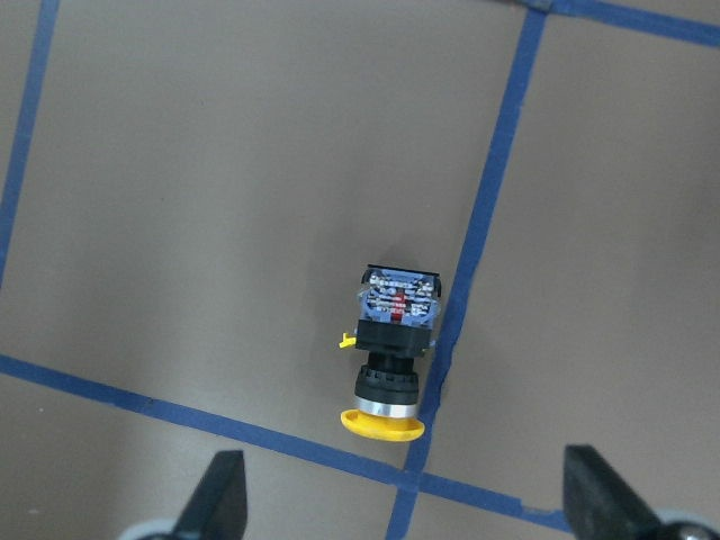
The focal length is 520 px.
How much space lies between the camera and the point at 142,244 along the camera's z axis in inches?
10.36

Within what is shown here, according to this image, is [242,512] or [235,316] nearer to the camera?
[242,512]

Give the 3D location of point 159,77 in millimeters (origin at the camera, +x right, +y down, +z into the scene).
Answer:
(-101, -97, 260)

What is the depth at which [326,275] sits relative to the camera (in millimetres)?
256

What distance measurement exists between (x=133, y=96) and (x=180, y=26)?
4.2cm

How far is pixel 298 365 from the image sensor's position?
0.847 feet

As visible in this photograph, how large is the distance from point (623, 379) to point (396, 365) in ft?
0.36

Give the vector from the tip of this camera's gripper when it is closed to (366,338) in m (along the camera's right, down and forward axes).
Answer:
(-0.010, -0.029, 0.063)

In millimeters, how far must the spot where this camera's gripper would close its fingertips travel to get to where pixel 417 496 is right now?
109

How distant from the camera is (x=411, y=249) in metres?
0.25

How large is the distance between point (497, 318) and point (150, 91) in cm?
20.5

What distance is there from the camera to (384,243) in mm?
253

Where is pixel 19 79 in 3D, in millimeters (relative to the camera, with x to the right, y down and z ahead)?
(-175, -99, 267)

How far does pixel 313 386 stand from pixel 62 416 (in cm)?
13.3

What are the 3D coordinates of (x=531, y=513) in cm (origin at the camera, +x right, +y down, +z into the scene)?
(8.2, 11.6, 25.0)

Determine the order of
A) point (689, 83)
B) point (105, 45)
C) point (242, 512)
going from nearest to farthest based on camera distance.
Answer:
point (242, 512), point (689, 83), point (105, 45)

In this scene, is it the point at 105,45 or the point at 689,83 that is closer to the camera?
the point at 689,83

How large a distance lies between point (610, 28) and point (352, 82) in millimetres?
121

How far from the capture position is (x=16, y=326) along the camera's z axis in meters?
0.27

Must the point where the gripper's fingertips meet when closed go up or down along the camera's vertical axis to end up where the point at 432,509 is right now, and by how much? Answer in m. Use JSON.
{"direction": "down", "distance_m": 0.058}

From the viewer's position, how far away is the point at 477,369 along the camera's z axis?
0.25 metres

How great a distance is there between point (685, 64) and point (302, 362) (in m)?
0.23

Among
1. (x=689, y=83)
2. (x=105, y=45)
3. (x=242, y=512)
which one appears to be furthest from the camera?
(x=105, y=45)

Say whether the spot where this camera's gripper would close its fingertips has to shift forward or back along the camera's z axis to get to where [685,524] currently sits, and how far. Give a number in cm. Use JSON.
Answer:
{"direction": "back", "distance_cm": 5.5}

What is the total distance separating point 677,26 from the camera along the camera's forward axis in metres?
0.24

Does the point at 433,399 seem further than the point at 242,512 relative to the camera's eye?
Yes

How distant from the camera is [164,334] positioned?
0.864ft
